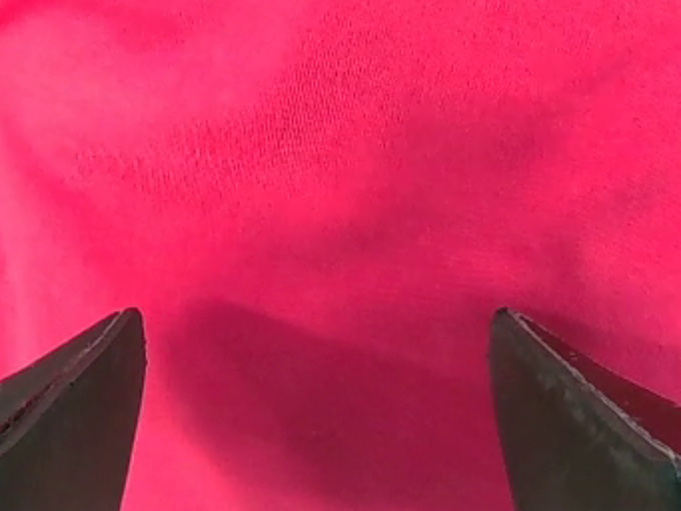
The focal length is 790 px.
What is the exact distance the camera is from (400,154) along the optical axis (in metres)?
0.14

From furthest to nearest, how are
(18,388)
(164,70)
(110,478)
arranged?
(164,70)
(110,478)
(18,388)

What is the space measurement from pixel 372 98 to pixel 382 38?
10mm

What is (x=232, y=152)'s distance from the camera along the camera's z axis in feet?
0.48

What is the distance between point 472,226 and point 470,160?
0.01 metres

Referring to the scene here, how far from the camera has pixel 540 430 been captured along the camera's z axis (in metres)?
0.12

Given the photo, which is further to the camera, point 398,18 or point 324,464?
point 324,464

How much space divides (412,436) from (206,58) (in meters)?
0.08

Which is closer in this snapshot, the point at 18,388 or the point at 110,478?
the point at 18,388

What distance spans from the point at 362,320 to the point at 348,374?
1.2 centimetres

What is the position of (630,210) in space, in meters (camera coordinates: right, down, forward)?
(0.049, -0.008, 0.134)

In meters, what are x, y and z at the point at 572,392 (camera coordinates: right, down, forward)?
(0.030, 0.018, 0.103)

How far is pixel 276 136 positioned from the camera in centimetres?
14.5

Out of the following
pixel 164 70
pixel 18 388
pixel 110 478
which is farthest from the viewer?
pixel 164 70

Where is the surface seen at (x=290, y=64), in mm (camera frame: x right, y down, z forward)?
(-9, -34, 141)

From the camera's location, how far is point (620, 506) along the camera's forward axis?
0.09m

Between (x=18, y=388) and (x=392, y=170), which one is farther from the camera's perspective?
(x=392, y=170)

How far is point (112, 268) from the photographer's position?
16.5 centimetres

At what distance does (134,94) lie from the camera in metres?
0.15

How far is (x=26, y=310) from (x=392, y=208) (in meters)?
0.09

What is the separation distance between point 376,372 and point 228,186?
4.6cm

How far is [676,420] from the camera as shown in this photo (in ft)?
0.31

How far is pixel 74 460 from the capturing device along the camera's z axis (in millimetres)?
107
